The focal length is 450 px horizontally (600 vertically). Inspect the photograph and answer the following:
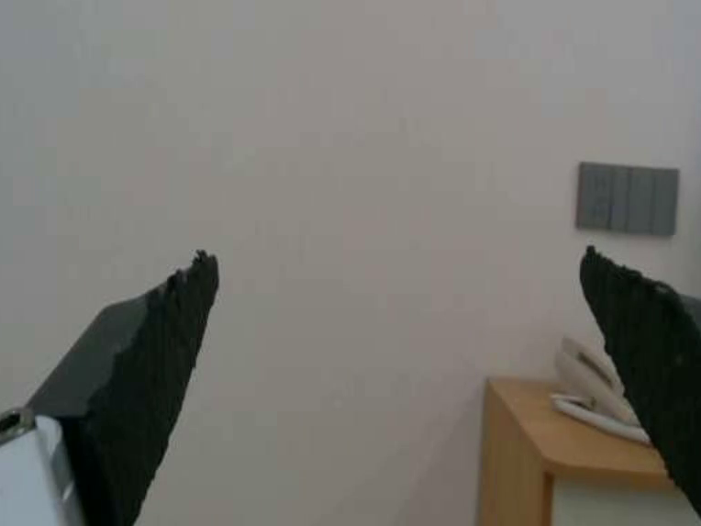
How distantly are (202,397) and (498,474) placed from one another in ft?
1.735

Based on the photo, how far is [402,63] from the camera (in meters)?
0.787

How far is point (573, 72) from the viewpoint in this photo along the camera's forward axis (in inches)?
30.20

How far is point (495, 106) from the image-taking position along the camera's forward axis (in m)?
0.778

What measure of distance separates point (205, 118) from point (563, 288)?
2.233ft

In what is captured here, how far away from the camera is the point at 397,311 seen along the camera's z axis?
2.632 ft

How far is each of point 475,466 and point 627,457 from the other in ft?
1.118

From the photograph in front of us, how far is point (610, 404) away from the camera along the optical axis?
0.570m

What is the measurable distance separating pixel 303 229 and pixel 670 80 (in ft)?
2.200

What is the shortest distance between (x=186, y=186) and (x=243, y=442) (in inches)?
14.41

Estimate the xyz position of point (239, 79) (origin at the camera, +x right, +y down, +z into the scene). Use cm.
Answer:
(-19.7, -24.5, 80.8)

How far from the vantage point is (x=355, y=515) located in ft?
2.698

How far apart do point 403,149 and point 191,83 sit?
0.390 meters

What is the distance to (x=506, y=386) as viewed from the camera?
0.743m

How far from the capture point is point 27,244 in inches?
33.34

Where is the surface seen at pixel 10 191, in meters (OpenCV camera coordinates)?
(-0.626, -0.099, 0.845)

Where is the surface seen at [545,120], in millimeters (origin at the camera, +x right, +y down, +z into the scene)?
(343, -187, 773)

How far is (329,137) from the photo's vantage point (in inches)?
31.52
